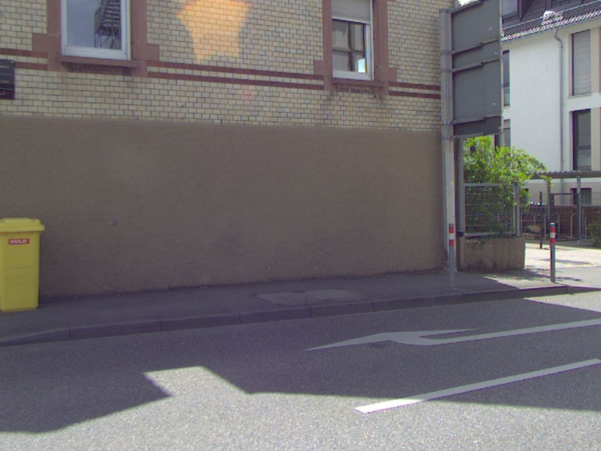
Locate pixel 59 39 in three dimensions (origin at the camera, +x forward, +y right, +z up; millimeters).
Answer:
(8208, -3356, 2483)

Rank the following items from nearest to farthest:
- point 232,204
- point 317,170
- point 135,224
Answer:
point 135,224 < point 232,204 < point 317,170

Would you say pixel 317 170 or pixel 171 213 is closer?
pixel 171 213

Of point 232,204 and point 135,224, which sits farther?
point 232,204

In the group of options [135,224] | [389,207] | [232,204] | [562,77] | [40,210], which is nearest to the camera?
[40,210]

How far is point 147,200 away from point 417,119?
5315 mm

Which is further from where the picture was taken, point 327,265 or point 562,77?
point 562,77

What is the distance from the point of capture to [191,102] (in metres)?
9.03

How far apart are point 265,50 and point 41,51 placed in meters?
3.43

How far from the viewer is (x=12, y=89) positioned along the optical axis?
7.70m

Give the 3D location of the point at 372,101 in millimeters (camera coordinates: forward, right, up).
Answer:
(10874, 1254, 2104)

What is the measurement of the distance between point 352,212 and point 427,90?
9.13ft

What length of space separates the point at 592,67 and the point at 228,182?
62.0ft

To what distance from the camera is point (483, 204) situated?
12759mm

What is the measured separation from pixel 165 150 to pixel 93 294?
2.24 metres

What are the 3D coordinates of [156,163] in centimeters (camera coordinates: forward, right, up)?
(876, -209, 86)

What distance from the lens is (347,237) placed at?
34.8 ft

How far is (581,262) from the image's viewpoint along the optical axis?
13.5 metres

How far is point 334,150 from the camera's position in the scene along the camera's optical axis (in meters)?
10.4

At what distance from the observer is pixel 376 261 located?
1092cm

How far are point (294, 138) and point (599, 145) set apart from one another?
57.5ft

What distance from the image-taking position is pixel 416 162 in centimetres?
1138

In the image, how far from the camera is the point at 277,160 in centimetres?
978
